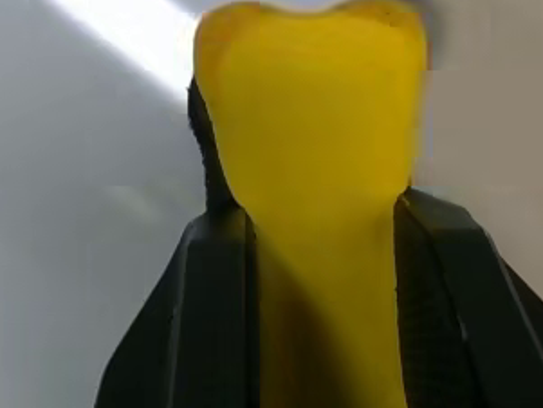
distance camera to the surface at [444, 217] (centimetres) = 8.7
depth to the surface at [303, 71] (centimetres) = 9.2
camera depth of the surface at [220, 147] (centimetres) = 9.4
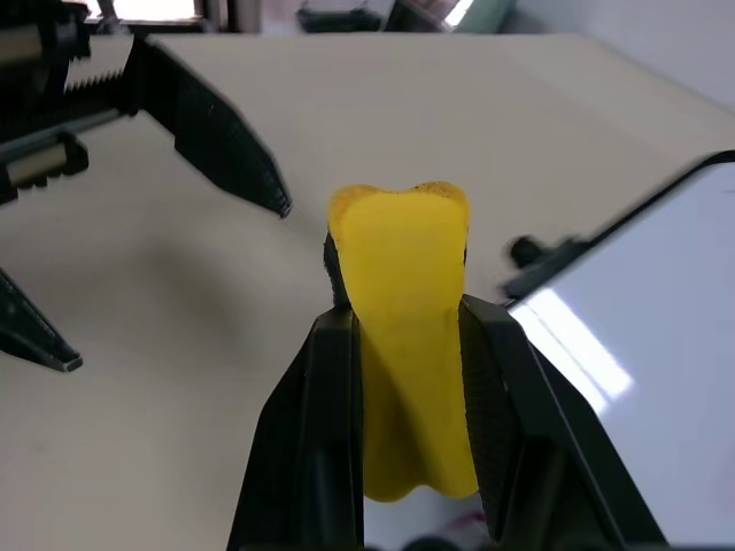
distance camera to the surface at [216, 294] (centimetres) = 21.9
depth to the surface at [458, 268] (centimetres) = 9.7
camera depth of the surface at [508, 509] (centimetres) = 6.8
